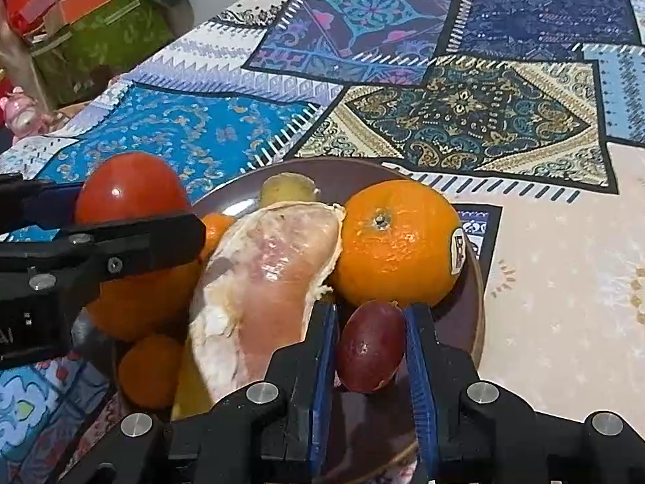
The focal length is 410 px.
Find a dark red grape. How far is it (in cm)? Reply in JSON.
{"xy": [372, 345], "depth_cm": 11.1}
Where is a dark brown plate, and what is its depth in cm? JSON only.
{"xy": [468, 315], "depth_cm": 17.3}
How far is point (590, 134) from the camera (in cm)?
28.6
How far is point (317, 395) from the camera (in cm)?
8.0
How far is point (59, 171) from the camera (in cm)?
30.4
